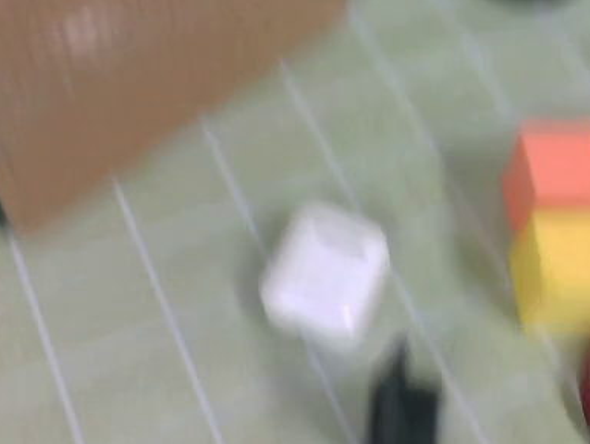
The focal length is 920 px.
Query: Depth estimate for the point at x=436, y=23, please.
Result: Maybe 485 millimetres.
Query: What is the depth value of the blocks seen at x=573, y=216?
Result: It's roughly 388 millimetres from the lens.
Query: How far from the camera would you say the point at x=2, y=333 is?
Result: Approximately 385 millimetres.
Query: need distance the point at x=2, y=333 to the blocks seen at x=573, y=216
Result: That's roughly 241 millimetres.
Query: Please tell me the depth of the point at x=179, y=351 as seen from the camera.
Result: 385 millimetres from the camera.
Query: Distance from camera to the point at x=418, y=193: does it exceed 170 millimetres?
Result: yes
